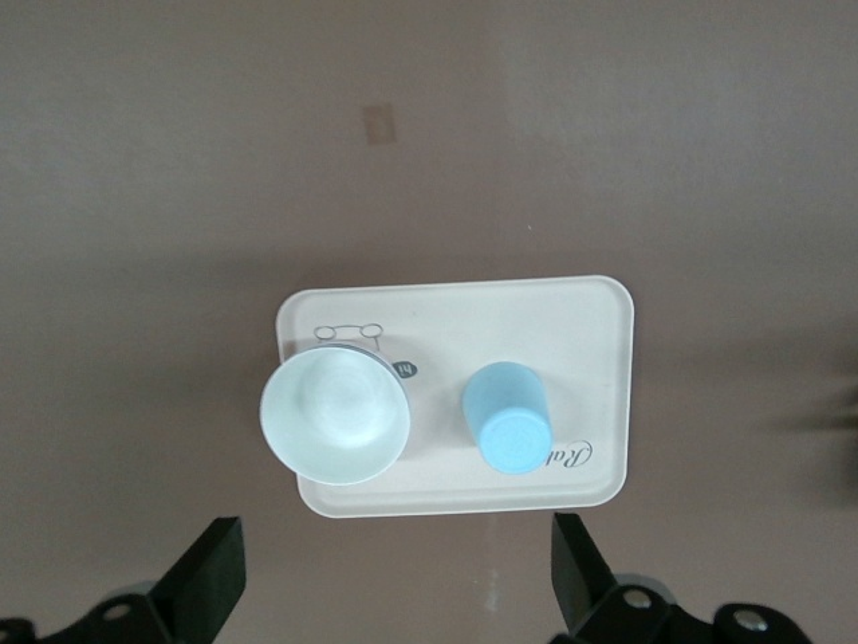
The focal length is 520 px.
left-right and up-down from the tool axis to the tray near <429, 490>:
0.006 metres to the right, 0.121 metres down
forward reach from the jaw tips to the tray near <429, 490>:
0.322 metres
